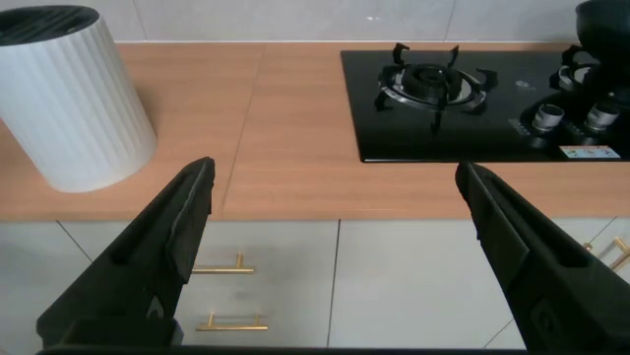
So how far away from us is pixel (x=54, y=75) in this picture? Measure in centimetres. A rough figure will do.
33
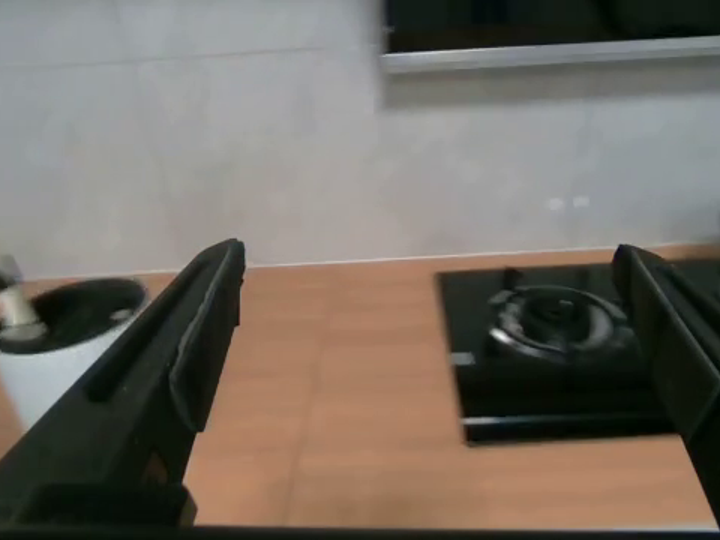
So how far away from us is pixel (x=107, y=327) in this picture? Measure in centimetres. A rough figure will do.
47
